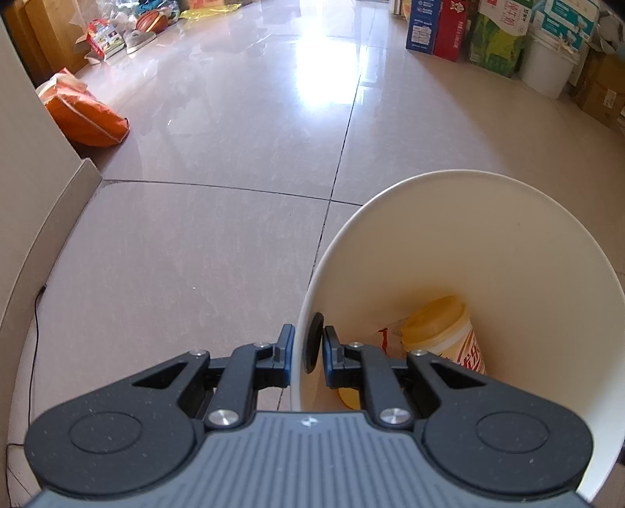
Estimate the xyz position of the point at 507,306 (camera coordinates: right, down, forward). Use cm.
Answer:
(18.8, 4.0, 22.8)

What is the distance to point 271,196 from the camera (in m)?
0.494

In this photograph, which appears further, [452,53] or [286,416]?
[452,53]

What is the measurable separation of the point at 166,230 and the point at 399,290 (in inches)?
16.25

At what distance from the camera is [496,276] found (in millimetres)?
218

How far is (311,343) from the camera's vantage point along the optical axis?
0.126 metres

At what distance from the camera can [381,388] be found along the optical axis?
0.237 ft

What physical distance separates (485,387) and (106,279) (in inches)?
21.87

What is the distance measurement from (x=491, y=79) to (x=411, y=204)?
40.72 inches

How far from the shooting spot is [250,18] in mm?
1110

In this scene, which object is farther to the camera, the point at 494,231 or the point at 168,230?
the point at 168,230

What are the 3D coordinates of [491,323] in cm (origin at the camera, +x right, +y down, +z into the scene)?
(18.8, 6.1, 25.4)

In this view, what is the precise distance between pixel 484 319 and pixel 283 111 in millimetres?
601

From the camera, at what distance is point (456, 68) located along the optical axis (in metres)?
0.757

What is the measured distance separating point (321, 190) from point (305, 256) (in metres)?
0.133

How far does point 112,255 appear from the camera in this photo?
1.498ft

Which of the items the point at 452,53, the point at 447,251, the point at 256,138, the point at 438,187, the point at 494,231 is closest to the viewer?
the point at 438,187

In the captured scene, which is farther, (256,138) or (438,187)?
(256,138)

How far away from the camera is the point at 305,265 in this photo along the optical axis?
0.428 meters

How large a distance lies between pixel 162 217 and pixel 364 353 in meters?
0.502

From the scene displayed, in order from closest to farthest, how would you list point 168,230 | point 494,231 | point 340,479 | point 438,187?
point 340,479
point 438,187
point 494,231
point 168,230

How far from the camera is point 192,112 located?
653 mm

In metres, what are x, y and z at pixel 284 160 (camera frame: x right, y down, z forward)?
(-0.047, -0.200, 0.535)
